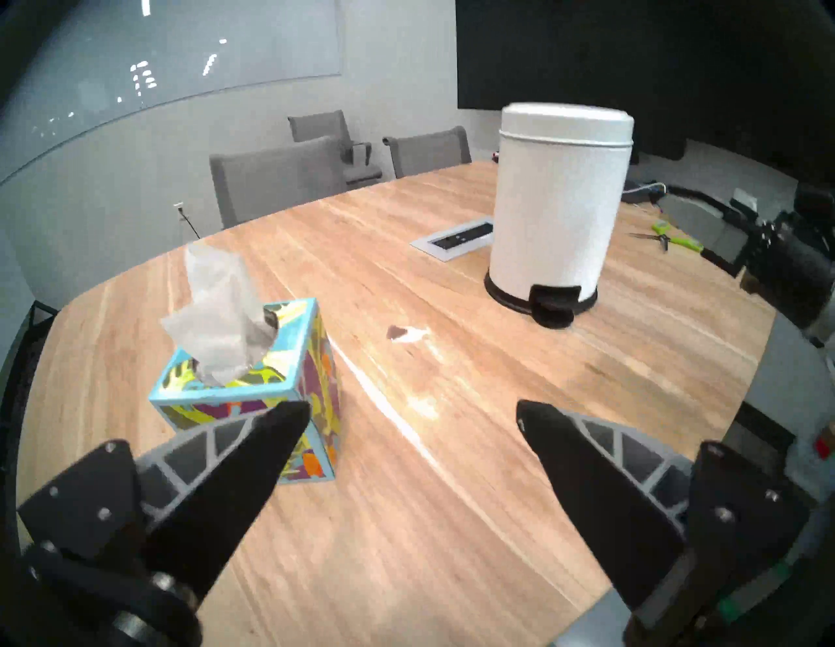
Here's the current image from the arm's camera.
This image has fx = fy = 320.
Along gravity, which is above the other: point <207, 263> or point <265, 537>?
Point <207, 263>.

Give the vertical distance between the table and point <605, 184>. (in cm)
Around 18.9 centimeters.

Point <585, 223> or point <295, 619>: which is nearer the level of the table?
Point <295, 619>.

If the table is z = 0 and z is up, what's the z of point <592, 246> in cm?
Around 10.9 centimeters.

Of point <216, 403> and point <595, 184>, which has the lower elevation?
Point <216, 403>.

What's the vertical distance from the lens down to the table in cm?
Around 28.4 centimeters.

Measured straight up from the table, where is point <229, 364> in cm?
Around 14.2 centimeters.

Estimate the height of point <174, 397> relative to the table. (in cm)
Around 12.9 centimeters.

